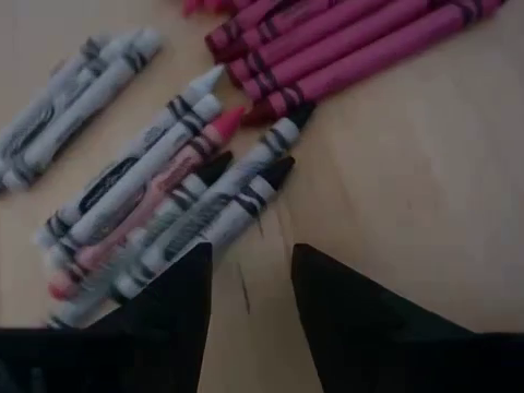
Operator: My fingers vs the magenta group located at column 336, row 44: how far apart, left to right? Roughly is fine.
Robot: right 1 inch
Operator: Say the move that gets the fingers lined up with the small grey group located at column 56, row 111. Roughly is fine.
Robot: left 3 inches / up 2 inches
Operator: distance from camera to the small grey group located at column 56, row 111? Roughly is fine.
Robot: 5 inches
